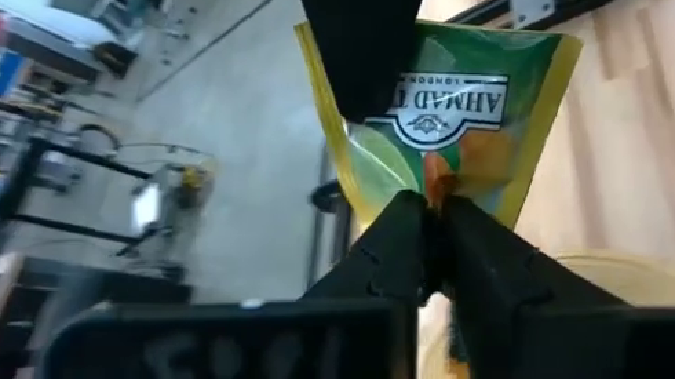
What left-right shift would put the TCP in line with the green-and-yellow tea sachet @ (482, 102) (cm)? Right: 0.7 centimetres.
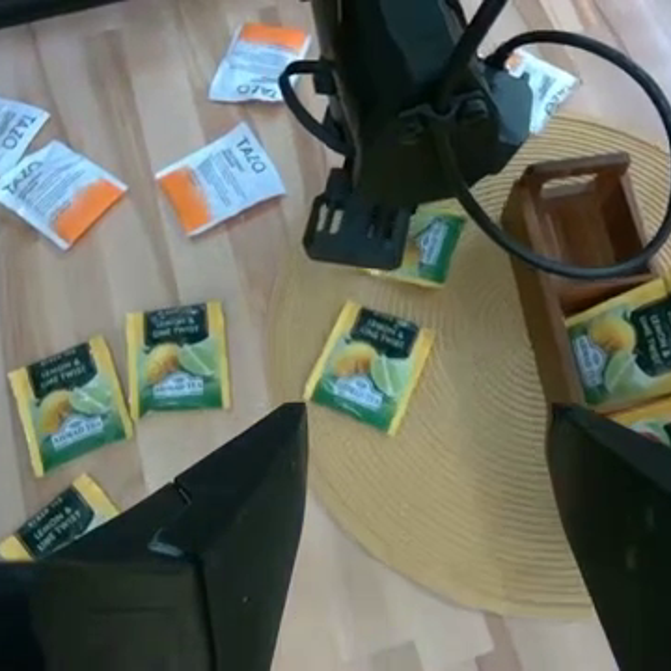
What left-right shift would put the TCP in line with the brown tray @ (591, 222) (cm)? Right: 12.9 centimetres.
